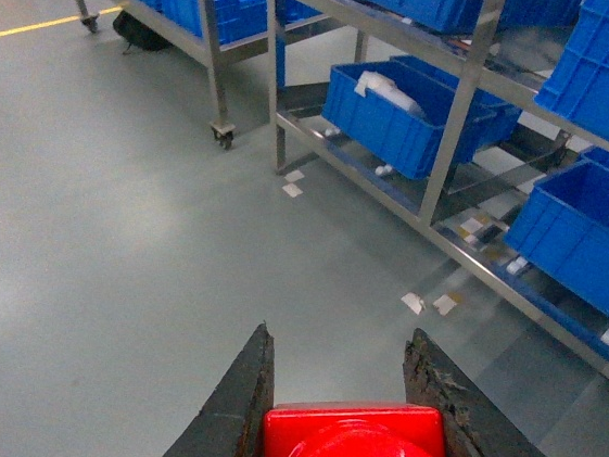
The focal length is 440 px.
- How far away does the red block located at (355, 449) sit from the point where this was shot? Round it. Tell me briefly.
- About 7 cm from the camera.
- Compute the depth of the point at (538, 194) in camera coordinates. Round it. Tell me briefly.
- About 98 cm from the camera.
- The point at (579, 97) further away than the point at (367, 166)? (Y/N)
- N
